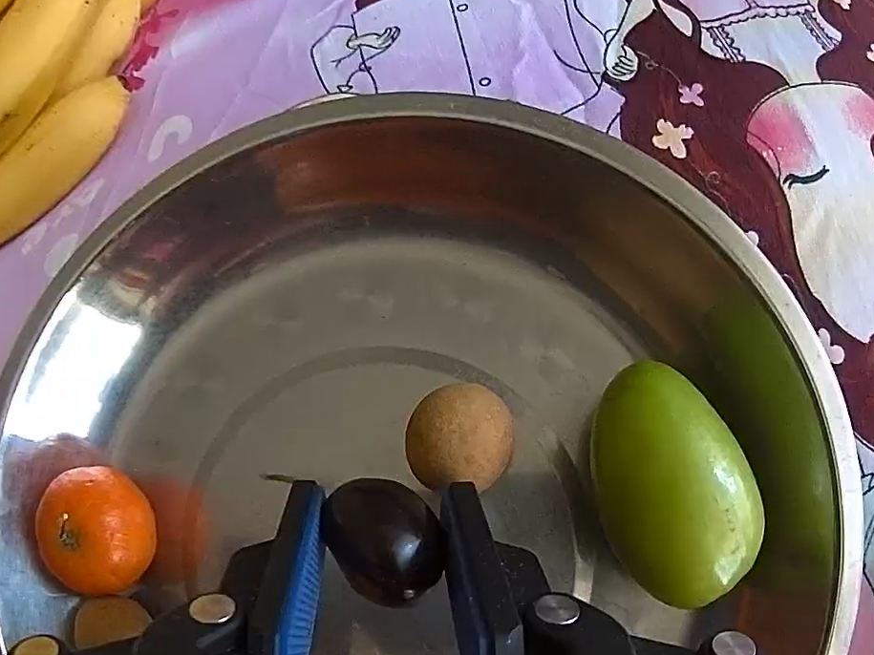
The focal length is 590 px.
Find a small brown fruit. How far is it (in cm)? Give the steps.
Pixel: (458, 435)
Edges: (405, 438), (514, 435)
Span in the image = sqrt((514 - 405)^2 + (438 - 435)^2) = 109 px
Real span ≈ 2.5 cm
Depth = focal length * real span / span in the image = 590 * 2.5 / 109 = 13.5 cm
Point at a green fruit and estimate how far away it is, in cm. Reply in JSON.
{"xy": [676, 491], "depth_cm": 10.6}
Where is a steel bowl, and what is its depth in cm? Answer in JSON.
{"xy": [257, 323], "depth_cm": 17.4}
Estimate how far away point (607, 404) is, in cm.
12.4
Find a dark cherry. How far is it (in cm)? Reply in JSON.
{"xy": [384, 535], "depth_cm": 10.7}
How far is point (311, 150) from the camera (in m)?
0.15
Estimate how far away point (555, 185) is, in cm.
14.1
